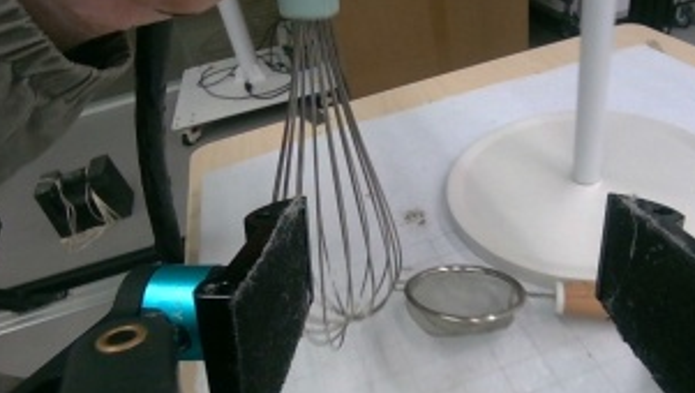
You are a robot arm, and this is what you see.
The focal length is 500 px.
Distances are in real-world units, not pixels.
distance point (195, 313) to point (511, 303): 0.239 m.
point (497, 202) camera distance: 0.360 m.
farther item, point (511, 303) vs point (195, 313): Point (511, 303).
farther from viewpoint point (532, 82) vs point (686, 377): Point (532, 82).
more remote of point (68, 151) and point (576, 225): Point (68, 151).
